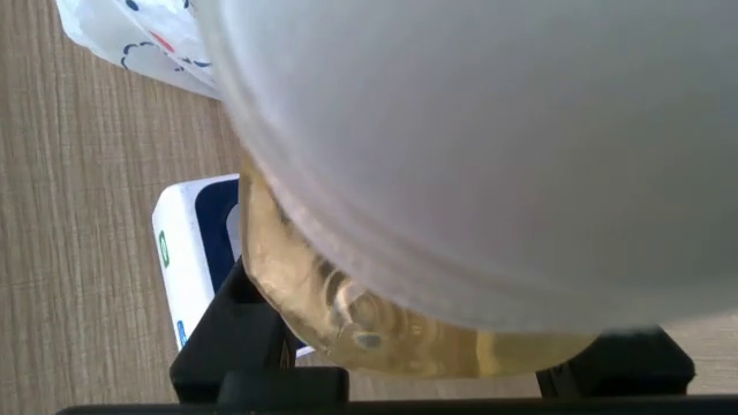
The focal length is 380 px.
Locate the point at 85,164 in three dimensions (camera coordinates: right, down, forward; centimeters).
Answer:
(-15.1, -2.3, 20.0)

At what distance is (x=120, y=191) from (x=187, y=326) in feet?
0.292

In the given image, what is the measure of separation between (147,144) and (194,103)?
41 millimetres

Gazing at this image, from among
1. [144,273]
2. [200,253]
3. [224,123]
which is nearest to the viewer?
[200,253]

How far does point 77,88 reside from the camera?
0.210 m

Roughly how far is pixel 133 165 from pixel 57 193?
0.037 m

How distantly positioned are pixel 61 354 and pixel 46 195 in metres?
0.078

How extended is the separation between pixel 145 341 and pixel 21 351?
4.7cm

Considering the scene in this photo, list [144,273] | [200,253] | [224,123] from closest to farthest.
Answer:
[200,253]
[144,273]
[224,123]

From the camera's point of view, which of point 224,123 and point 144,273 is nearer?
point 144,273

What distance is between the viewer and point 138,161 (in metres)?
0.214

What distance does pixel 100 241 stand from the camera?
0.192 m

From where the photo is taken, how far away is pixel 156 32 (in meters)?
0.183

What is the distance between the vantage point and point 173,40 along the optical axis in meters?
0.182

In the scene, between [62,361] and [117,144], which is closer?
[62,361]

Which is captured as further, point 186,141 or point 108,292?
point 186,141

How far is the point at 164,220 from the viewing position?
7.14 inches

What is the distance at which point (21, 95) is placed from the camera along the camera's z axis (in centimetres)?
19.6

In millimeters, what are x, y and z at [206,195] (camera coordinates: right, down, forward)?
(-73, -5, 170)

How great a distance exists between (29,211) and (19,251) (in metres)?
0.020

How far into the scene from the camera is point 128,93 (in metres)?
0.222

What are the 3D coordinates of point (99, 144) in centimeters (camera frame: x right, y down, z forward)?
(-14.8, -3.4, 20.7)

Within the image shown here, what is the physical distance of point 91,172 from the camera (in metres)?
0.200
